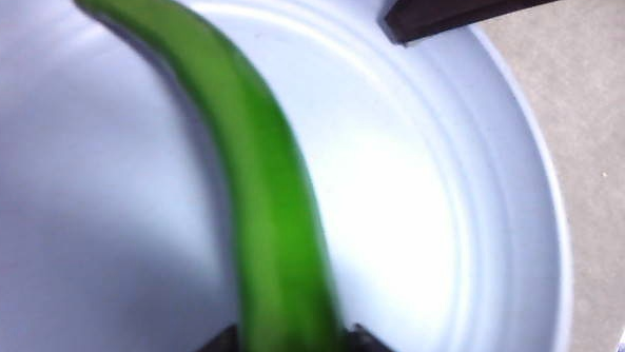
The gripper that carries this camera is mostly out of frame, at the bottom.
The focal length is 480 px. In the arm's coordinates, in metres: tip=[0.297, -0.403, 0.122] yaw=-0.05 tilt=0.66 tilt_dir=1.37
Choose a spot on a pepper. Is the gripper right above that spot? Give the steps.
Pepper: at (276, 254)
Spot straight below the gripper: (295, 340)
Gap right in the image ≈ -0.007 m
Gap up in the image ≈ 0.021 m
Image right, in the arm's axes = (cos(yaw), sin(yaw)) = (cos(-0.05), sin(-0.05)) = (0.999, -0.050)
Image up, in the arm's axes = (-sin(yaw), cos(yaw)) = (0.050, 0.999)
Move = gap right × image right + gap up × image up = -0.007 × (0.999, -0.050) + 0.021 × (0.050, 0.999) = (-0.006, 0.021) m
Goal = tip + move = (0.297, -0.403) + (-0.006, 0.021) = (0.291, -0.382) m
Length of the move = √((-0.006)² + 0.021²) = 0.022 m
Lined up (within 0.02 m)? 0.022 ≥ 0.02, so no
